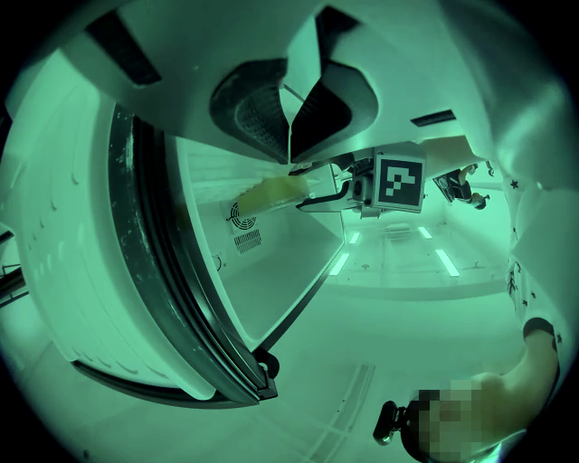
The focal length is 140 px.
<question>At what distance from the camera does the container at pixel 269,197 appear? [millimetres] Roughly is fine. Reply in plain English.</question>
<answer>Looks like 211 millimetres.</answer>
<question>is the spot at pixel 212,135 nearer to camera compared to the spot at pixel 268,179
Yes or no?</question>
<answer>yes</answer>
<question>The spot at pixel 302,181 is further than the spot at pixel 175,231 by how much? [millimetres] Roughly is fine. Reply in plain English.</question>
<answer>Just about 173 millimetres.</answer>
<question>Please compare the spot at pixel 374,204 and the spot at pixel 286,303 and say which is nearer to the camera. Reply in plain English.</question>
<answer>Pretty sure it's the spot at pixel 374,204.</answer>
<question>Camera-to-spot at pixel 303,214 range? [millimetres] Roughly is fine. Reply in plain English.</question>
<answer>441 millimetres from the camera.</answer>
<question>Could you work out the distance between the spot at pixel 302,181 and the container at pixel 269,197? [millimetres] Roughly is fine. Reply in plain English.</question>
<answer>I get 67 millimetres.</answer>
